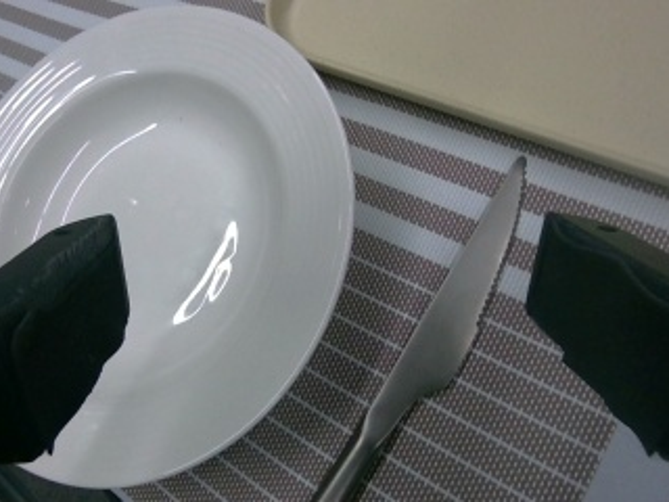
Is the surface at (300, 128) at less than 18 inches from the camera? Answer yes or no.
yes

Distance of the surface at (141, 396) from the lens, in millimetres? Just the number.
187

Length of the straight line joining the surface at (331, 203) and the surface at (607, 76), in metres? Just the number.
0.125

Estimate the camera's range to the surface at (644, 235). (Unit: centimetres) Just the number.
17.7

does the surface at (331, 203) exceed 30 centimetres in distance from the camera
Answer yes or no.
no

